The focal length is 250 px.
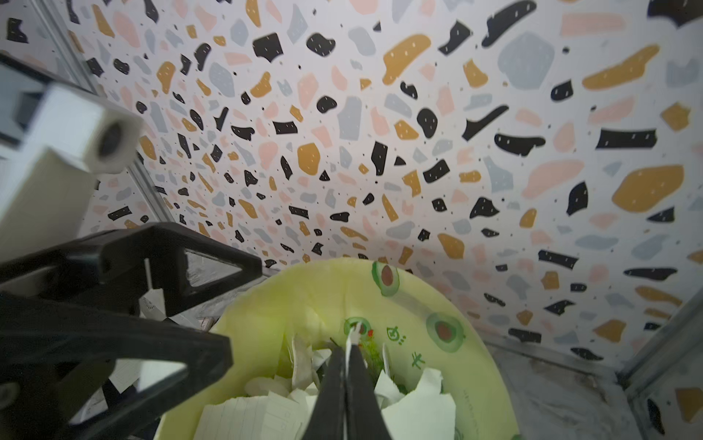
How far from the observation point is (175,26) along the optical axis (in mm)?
455

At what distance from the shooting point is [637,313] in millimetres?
395

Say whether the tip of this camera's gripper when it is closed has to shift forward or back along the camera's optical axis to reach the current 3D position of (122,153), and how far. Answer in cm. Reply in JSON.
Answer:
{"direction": "forward", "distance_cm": 1.9}

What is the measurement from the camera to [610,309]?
0.410m

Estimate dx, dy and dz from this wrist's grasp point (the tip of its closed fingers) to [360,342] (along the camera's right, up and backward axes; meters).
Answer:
(0.018, -0.107, -0.240)

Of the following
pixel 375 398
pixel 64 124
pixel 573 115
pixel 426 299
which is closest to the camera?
pixel 375 398

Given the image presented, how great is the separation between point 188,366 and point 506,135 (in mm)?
411

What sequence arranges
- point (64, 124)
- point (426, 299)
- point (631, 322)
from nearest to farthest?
point (64, 124), point (426, 299), point (631, 322)

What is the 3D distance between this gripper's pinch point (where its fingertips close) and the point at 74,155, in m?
0.131

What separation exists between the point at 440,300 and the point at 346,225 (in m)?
0.325

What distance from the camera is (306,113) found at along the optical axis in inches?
17.69

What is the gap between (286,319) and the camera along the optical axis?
11.63 inches

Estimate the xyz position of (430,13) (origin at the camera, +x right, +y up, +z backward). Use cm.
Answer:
(10.6, 24.2, -31.2)

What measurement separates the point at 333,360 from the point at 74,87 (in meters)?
0.139

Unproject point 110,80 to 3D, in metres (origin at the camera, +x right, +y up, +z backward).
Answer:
(-0.566, 0.308, -0.589)

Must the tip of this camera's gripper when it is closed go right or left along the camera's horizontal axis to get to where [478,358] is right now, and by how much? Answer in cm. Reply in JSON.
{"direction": "right", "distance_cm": 11.4}

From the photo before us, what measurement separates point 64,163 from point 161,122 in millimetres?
634

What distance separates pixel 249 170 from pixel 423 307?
0.483 metres

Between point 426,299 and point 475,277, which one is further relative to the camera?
point 475,277

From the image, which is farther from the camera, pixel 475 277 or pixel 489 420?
pixel 475 277

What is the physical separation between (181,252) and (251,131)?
40.8 cm

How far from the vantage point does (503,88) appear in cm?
31.9

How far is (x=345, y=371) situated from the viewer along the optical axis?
0.079 m

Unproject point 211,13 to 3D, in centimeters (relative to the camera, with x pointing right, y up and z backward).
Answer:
(-23.0, 32.6, -41.9)

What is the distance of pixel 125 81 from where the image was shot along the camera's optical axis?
1.876 ft

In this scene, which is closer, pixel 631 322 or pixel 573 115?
pixel 573 115

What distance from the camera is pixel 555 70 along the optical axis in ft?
0.950
